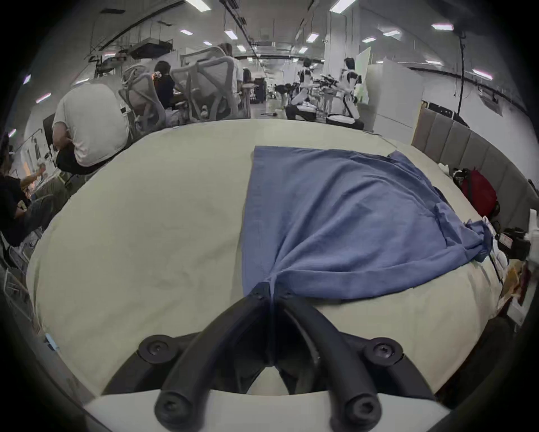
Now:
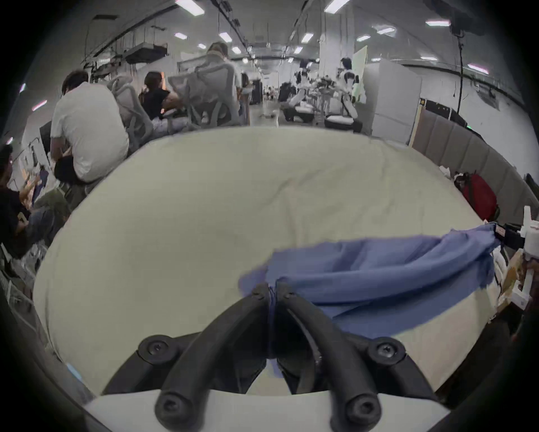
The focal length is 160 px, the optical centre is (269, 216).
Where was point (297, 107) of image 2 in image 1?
[299, 106]
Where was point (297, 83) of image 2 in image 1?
[300, 83]
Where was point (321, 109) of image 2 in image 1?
[323, 109]
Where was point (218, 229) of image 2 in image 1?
[198, 201]
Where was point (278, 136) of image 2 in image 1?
[274, 127]
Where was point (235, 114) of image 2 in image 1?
[234, 108]
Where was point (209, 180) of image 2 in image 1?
[199, 162]
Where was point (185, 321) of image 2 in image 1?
[150, 282]
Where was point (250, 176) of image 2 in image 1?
[238, 158]
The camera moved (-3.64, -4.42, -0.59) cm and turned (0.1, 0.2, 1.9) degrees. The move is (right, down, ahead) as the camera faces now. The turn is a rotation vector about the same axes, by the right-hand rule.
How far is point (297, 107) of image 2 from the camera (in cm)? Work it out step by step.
In image 1: (299, 106)
Lens distortion: too large to triangulate
Depth ≈ 298.4 cm
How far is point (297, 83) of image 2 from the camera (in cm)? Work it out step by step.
In image 1: (300, 83)
Lens distortion: too large to triangulate
Depth ≈ 270.9 cm
